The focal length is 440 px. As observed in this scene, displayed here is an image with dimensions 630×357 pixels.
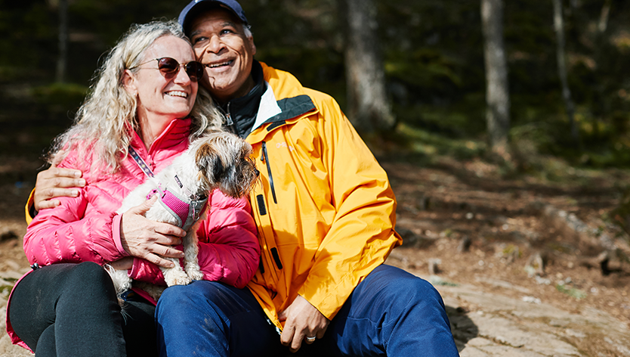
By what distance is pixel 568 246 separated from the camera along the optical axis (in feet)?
20.5

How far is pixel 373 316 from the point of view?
8.43ft

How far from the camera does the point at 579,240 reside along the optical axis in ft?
21.4

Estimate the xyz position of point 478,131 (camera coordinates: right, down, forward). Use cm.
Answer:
(585, -169, 1585)

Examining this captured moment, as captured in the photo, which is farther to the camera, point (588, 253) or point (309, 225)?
point (588, 253)

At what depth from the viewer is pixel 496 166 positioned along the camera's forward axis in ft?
39.8

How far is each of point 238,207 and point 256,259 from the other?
0.36 metres

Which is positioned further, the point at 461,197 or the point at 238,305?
the point at 461,197

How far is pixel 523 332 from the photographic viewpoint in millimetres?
3629

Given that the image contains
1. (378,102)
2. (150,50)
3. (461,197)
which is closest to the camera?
(150,50)

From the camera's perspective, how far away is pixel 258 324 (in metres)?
2.68

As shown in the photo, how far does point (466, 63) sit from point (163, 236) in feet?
64.3

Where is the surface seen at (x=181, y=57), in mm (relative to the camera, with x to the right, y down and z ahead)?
(-916, -828, 3045)

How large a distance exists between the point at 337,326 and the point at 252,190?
3.34ft

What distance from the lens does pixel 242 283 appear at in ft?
8.95

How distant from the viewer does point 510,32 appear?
21672 millimetres

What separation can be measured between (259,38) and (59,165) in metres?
19.1

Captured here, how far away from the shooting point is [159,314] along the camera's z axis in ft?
8.02

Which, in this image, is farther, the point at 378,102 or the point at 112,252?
the point at 378,102

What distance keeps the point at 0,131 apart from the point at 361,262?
35.5 ft

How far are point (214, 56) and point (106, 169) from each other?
3.53 feet

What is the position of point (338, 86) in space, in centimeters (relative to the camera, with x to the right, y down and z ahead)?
(86, -343, 1653)

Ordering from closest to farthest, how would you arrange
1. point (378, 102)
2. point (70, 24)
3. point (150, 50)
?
point (150, 50) < point (378, 102) < point (70, 24)
